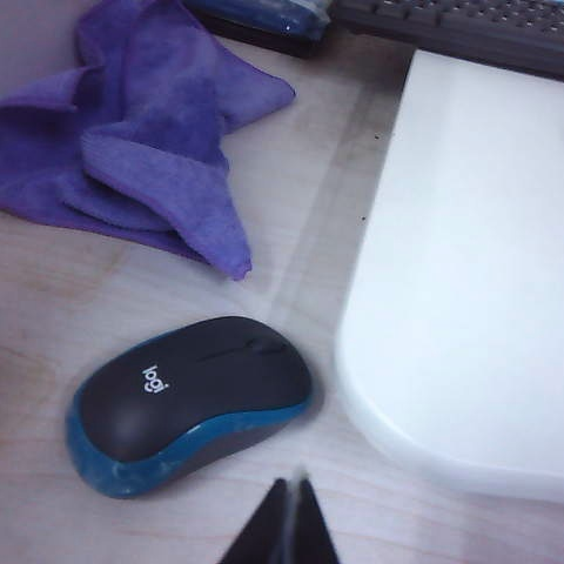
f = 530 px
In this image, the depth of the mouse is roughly 19.8 cm.
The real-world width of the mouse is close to 5.5 cm.
